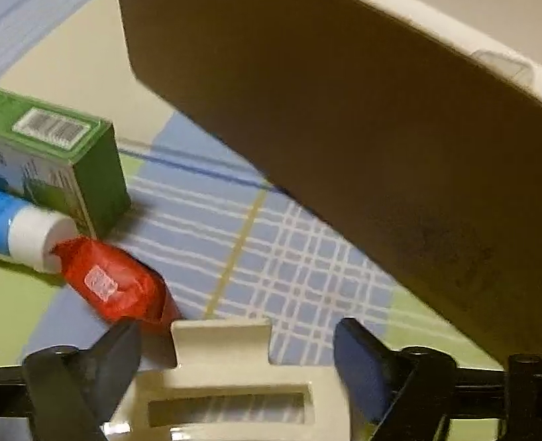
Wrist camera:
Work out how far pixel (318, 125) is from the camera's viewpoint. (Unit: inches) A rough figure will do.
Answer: 8 in
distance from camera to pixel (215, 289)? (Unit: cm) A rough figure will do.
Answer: 22 cm
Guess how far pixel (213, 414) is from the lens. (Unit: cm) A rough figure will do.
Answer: 17 cm
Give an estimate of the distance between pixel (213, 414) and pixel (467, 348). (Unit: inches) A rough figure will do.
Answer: 4 in
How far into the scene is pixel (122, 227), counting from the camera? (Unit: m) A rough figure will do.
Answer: 0.23 m
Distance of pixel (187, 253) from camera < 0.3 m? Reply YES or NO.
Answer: YES
